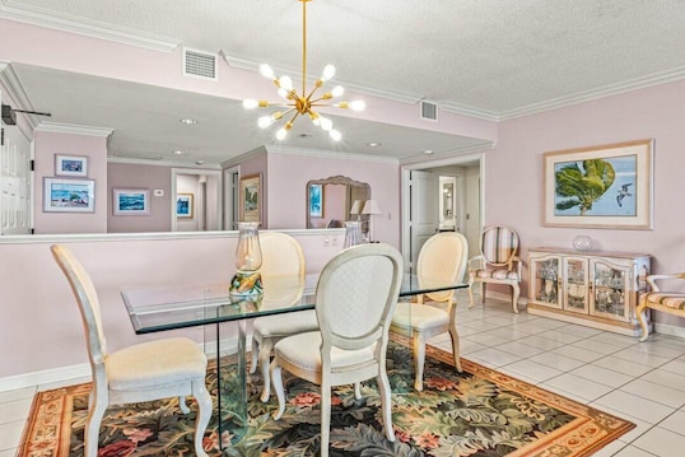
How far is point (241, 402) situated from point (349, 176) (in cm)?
487

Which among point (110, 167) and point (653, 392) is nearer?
point (653, 392)

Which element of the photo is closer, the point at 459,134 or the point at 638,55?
the point at 638,55

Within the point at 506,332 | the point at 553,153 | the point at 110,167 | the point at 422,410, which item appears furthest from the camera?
the point at 110,167

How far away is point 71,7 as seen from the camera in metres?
2.53

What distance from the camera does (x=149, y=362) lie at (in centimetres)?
193

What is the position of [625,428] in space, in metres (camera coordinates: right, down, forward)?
(1.47, 1.04, 2.22)

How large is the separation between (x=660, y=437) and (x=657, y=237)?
98.8 inches

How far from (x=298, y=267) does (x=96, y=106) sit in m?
2.35

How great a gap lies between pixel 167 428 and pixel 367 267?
4.56 ft

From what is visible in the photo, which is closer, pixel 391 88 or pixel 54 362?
pixel 54 362

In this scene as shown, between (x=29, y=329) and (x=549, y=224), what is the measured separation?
194 inches

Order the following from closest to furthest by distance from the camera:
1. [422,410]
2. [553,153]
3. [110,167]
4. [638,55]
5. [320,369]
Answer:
[320,369], [422,410], [638,55], [553,153], [110,167]

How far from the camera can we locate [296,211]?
642cm

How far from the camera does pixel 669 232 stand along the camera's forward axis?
3.90m

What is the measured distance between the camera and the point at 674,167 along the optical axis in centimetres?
384

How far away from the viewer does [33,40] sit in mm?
2620

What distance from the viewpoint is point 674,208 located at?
3859 millimetres

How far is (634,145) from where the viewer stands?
408 centimetres

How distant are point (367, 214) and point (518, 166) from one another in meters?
2.50

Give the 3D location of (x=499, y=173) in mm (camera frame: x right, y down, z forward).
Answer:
(2023, -707, 5379)

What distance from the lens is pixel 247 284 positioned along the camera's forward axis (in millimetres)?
2366

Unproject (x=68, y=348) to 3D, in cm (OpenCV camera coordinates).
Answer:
(-189, 82, 291)
